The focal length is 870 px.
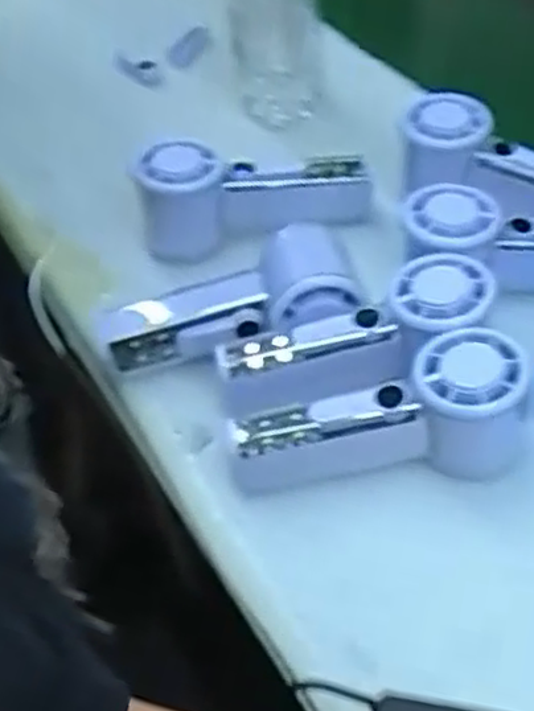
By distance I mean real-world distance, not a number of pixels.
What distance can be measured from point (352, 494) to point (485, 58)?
0.69 metres

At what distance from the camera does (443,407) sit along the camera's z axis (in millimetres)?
417

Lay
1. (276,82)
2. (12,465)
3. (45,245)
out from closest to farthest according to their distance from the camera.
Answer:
(45,245), (276,82), (12,465)

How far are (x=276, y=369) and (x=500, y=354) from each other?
0.12 metres

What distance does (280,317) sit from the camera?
0.50 meters

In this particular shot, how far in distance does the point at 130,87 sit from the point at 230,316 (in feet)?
1.13

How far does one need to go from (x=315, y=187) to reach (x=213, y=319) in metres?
0.14

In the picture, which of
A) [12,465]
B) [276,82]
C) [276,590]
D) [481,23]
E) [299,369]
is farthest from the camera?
[481,23]

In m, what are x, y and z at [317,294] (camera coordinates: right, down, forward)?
(0.029, -0.033, 0.492)

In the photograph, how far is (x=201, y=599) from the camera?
2.721 feet

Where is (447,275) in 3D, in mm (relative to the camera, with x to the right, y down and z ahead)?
(98, -42, 477)

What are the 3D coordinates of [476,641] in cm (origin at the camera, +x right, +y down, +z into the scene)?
(9.7, 13.3, 38.7)

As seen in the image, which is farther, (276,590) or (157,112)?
(157,112)

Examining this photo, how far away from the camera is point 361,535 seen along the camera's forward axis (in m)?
0.42

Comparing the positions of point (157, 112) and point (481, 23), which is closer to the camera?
point (157, 112)

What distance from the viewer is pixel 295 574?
16.23 inches

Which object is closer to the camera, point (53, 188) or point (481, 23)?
point (53, 188)

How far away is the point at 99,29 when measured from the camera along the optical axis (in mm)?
842

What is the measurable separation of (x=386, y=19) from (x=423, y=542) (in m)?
0.80

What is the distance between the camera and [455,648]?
15.20 inches

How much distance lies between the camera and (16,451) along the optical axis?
0.81 m

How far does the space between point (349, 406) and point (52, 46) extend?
56.1 cm

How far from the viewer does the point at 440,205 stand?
0.52m
